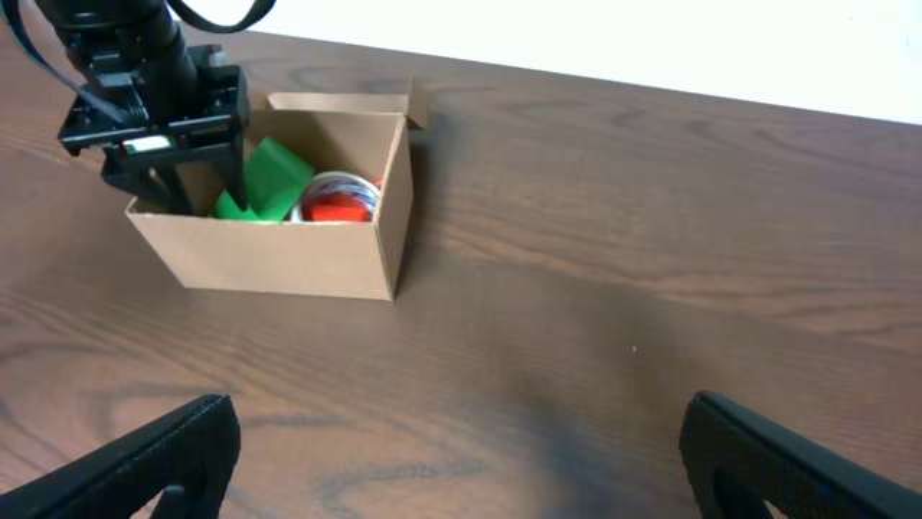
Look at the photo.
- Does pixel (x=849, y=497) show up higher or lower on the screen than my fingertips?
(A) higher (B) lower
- B
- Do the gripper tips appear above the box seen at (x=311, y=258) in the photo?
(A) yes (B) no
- B
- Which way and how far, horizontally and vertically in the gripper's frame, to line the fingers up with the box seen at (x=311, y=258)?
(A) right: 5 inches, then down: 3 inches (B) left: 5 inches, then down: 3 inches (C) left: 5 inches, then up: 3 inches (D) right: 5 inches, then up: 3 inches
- B
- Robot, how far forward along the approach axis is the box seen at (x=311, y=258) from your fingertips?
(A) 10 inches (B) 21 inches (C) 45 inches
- A
